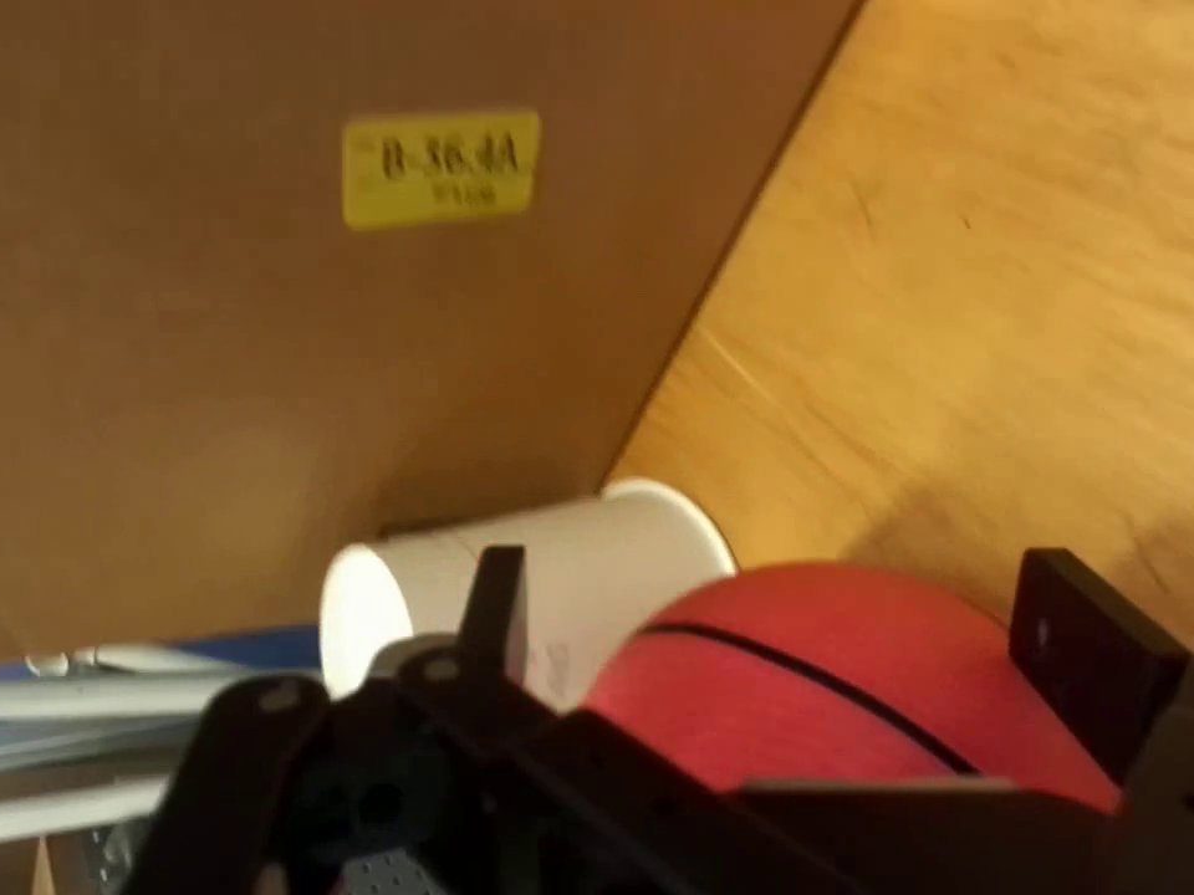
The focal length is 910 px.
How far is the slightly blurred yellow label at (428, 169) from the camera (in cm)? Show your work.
Actual size ≈ 4.8 cm
Edges: (341, 175), (536, 163)
Apparent size = √((536 − 341)² + (175 − 163)²) = 195 px
Distance from the camera = focal length × actual size / apparent size = 910 × 4.8 / 195 = 22.4 cm
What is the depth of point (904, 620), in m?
0.17
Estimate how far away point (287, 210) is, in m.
0.20
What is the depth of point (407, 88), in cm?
19.2
